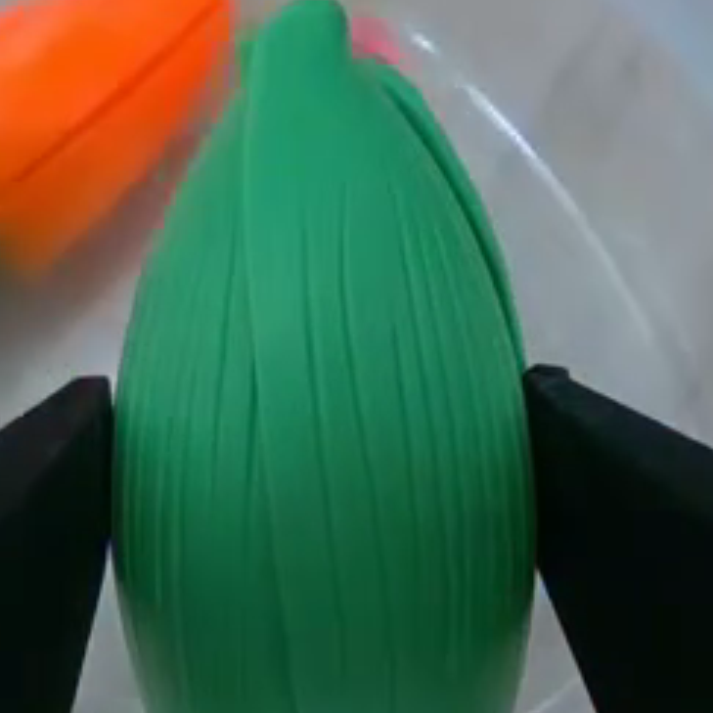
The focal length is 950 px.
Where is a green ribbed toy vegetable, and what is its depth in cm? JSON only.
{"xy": [324, 535], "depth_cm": 8.7}
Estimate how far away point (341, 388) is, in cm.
8.8
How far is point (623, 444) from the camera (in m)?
0.08
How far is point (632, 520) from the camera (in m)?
0.08
